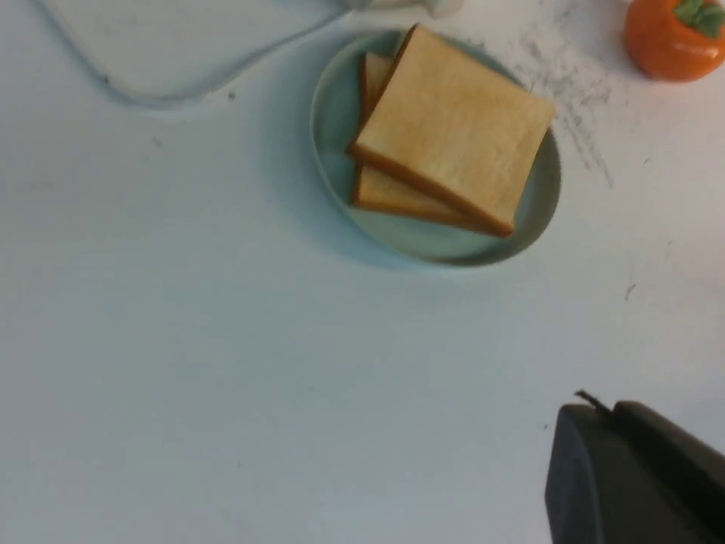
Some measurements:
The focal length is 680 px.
Along the camera's viewing axis, the plate near x=328, y=143 is 45 cm out.
Of the spot at pixel x=446, y=103 and the spot at pixel x=163, y=242, the shallower in depth is the spot at pixel x=163, y=242.
Out of the spot at pixel x=451, y=518 and the spot at pixel x=362, y=63, closest to the camera is the spot at pixel x=451, y=518.
Relative to the camera, the spot at pixel x=277, y=357 sits at a depth of 39 cm.
The distance from the camera to the spot at pixel x=590, y=456 is 10 cm.
